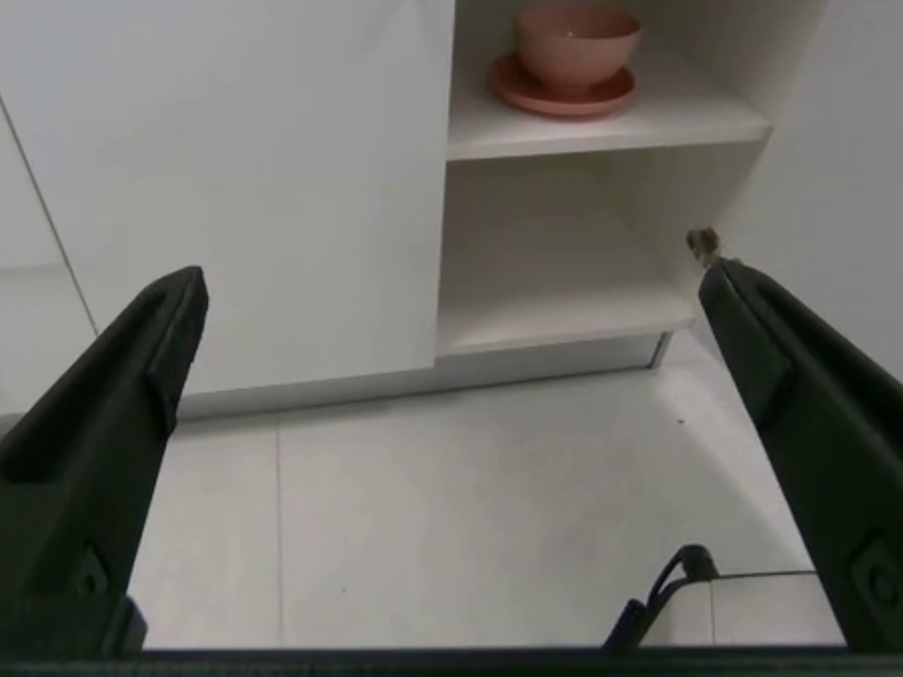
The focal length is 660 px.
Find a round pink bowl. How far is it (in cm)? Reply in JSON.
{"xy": [581, 45], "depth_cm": 70.1}
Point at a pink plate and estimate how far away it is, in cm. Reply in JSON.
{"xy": [515, 85], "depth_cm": 74.7}
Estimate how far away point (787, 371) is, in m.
0.10
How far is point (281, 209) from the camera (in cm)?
66.5
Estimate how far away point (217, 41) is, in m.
0.55
